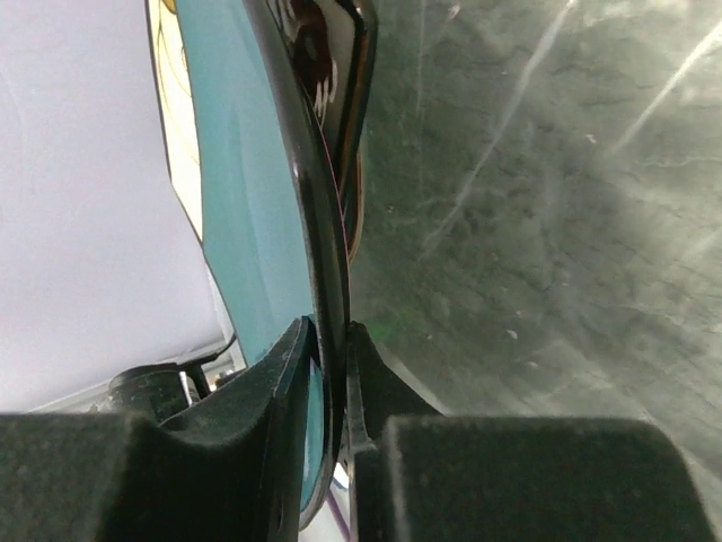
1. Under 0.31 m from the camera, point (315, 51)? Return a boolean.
True
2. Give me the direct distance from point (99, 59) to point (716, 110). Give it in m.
Around 0.462 m
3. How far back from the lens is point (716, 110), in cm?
Around 9.1 cm
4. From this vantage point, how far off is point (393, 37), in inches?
Around 6.5 in
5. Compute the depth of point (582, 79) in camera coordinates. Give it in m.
Around 0.112 m
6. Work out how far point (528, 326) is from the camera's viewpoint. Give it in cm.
Around 15.3 cm
